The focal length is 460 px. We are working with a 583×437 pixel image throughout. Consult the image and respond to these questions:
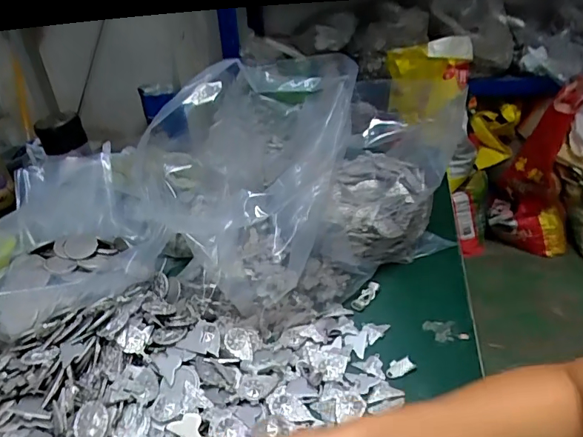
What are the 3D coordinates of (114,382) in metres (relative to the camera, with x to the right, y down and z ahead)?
(-0.173, 0.160, 0.442)

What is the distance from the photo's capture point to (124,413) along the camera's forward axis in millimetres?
433

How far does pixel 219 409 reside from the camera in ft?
1.418

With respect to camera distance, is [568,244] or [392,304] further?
[568,244]

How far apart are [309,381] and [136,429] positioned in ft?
0.562

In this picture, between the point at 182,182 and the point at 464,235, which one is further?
the point at 464,235

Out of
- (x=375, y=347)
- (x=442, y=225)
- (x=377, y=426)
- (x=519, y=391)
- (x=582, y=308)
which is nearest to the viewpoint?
(x=377, y=426)

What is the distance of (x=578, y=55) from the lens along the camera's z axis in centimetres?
168.4

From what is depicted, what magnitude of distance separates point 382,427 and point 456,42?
57.02 inches

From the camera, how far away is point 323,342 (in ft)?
1.684

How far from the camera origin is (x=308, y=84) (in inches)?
18.64

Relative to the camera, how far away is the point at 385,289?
577mm

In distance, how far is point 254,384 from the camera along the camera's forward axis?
1.495ft

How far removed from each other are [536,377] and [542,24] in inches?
77.27

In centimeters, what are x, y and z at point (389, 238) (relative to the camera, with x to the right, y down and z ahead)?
(11.9, 2.4, 58.0)

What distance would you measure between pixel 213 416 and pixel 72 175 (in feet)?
1.459

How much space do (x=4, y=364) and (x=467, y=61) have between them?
1621 mm

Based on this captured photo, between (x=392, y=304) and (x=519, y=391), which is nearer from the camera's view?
(x=519, y=391)

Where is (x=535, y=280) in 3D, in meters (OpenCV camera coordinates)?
(0.869, 0.221, 1.725)

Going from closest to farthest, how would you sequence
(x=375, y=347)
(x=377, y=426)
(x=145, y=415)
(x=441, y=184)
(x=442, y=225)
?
(x=377, y=426)
(x=145, y=415)
(x=375, y=347)
(x=441, y=184)
(x=442, y=225)

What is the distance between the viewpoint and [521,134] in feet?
6.717

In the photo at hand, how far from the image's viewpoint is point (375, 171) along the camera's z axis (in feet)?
2.015

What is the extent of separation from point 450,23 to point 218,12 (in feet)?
2.900
